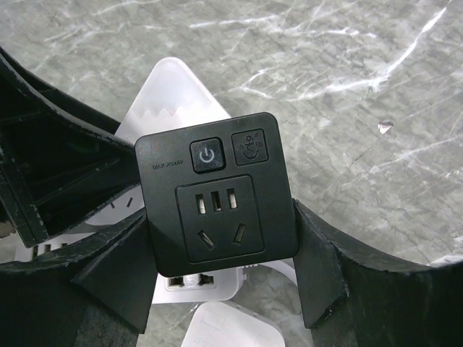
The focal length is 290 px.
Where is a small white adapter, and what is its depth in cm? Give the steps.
Pixel: (224, 324)
Endpoints: (190, 324), (275, 324)
Size in the image = 275 − 190 = 85 px
Real size ≈ 5.7 cm
Depth = focal length × real size / size in the image = 290 × 5.7 / 85 = 19.4 cm
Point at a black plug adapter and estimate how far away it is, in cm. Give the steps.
Pixel: (214, 177)
Endpoints: (203, 124), (230, 267)
Size in the image = √((230 − 203)² + (267 − 124)²) = 146 px
Real size ≈ 5.8 cm
Depth = focal length × real size / size in the image = 290 × 5.8 / 146 = 11.5 cm
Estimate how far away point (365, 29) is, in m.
0.249
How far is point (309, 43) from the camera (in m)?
0.252
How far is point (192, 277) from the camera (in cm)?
18.4
